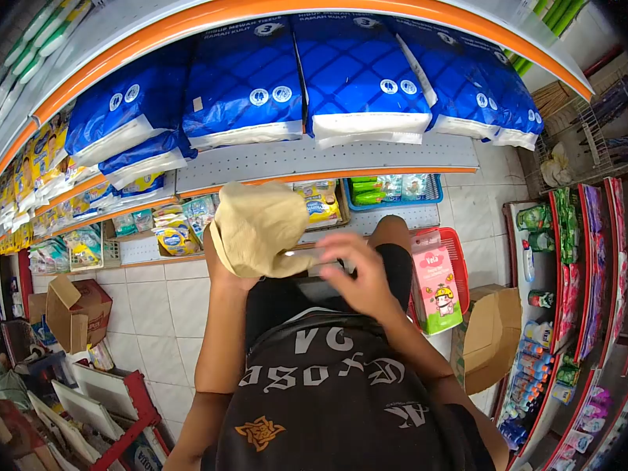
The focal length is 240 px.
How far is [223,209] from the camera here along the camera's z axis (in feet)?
0.823

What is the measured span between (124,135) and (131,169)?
0.095m

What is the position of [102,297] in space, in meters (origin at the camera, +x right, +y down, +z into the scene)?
(-1.212, 0.360, 0.947)

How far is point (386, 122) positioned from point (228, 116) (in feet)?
0.644

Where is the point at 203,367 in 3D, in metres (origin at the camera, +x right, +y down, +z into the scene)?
(-0.174, 0.212, 0.312)

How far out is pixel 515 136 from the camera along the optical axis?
30.9cm

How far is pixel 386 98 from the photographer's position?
10.25 inches

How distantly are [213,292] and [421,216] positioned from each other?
0.868m

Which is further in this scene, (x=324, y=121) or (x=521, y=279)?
(x=521, y=279)

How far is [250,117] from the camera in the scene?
0.265 meters

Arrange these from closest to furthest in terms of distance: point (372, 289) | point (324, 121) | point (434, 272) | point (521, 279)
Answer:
point (324, 121)
point (372, 289)
point (434, 272)
point (521, 279)

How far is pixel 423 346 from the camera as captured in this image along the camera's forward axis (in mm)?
351

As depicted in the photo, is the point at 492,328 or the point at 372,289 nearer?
the point at 372,289

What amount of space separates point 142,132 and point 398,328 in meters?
0.440

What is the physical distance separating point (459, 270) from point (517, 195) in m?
0.877

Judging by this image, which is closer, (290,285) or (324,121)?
(324,121)

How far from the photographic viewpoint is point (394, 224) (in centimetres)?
74.5

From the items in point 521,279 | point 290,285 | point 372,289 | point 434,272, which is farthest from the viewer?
point 521,279

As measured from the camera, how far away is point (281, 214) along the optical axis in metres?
0.297

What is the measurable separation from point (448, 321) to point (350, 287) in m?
0.680

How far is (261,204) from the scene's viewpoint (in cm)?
26.4

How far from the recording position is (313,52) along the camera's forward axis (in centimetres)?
25.7

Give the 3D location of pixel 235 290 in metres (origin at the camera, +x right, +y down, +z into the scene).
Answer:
(-0.102, 0.072, 0.297)
